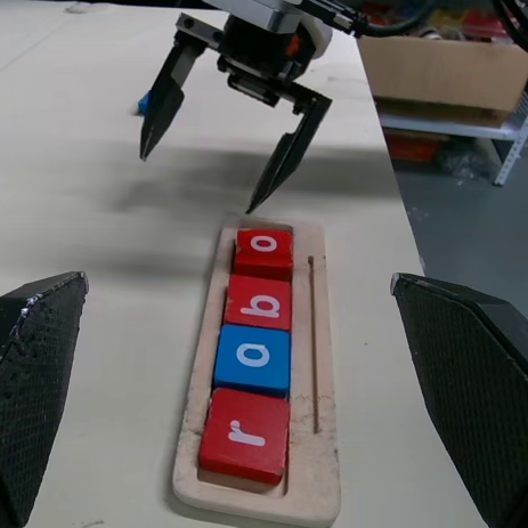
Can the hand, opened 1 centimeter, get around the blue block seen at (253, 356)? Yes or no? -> no
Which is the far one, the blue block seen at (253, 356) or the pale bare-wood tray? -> the blue block
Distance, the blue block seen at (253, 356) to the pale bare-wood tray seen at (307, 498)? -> 6 centimeters
